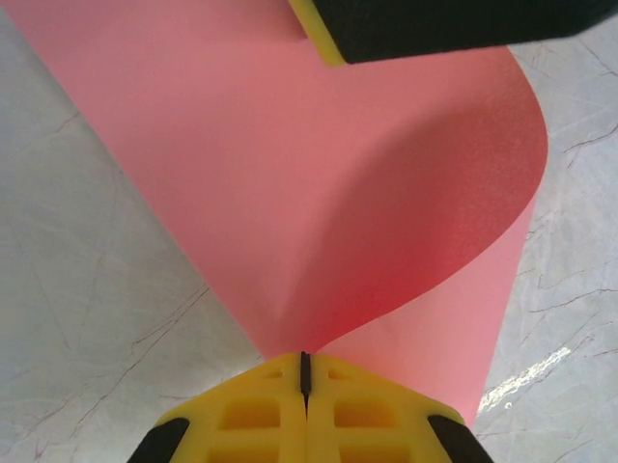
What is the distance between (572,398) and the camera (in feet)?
0.440

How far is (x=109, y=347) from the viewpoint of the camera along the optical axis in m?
0.100

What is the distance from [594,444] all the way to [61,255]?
189 mm

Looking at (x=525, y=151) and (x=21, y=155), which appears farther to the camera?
(x=525, y=151)

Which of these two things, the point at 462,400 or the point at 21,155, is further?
the point at 462,400

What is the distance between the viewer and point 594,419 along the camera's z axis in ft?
0.452

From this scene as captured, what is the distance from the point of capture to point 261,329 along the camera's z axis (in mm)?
107

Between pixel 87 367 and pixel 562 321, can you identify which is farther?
pixel 562 321

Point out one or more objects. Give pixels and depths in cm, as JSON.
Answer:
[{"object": "paper", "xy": [291, 193], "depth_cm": 10.2}]

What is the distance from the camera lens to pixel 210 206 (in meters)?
0.098

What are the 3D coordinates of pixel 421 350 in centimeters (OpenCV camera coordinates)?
(3.7, 3.7, 11.8)

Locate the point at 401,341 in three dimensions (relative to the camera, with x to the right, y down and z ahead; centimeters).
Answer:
(3.0, 3.4, 11.6)

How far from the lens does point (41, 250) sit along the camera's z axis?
0.093 m

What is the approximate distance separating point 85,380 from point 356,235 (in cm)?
8.3

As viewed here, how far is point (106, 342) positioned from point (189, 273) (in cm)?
2.9

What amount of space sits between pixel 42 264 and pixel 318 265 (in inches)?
2.78

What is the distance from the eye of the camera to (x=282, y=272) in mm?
105

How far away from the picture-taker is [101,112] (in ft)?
0.294
